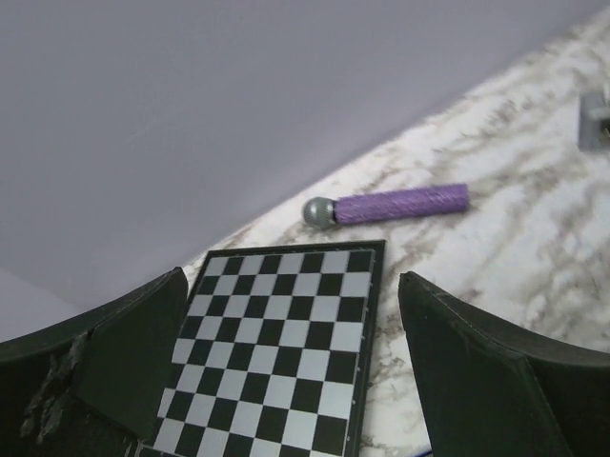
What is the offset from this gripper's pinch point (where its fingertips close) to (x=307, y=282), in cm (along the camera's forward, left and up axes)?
(37.3, -0.6, -5.0)

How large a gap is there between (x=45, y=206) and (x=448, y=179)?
0.597 metres

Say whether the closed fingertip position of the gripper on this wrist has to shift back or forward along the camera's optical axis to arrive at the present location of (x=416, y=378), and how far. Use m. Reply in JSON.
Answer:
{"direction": "back", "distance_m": 0.024}

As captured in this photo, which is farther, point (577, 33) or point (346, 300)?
point (577, 33)

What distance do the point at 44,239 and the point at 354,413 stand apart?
20.75 inches

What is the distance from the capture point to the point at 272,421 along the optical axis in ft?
1.389

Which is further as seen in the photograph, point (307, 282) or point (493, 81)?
point (493, 81)

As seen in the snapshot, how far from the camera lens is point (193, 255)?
0.696 metres

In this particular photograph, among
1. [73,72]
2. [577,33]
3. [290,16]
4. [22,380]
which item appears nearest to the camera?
[22,380]

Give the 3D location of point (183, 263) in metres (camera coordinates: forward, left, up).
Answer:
(0.698, 0.232, -0.057)

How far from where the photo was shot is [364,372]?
0.413m

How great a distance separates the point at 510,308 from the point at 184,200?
1.620 ft

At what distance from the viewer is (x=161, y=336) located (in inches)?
4.87

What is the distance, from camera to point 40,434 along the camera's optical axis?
7.0cm

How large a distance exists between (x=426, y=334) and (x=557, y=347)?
4.2cm

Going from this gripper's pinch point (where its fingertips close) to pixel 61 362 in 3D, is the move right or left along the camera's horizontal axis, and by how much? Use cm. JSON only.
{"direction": "left", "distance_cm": 4.3}

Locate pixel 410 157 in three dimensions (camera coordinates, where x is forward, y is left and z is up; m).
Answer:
(0.616, -0.170, 0.125)

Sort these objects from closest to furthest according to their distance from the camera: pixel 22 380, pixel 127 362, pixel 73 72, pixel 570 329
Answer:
pixel 22 380 → pixel 127 362 → pixel 570 329 → pixel 73 72

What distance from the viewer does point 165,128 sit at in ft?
1.739

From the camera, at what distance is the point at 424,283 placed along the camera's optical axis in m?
0.126

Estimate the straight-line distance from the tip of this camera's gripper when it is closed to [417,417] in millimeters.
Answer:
314

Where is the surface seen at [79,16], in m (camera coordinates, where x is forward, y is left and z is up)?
(0.418, 0.258, 0.245)

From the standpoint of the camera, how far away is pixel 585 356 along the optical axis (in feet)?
0.217

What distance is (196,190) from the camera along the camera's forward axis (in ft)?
2.007

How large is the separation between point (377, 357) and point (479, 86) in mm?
506

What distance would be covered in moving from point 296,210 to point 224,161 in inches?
5.85

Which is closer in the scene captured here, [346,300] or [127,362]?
[127,362]
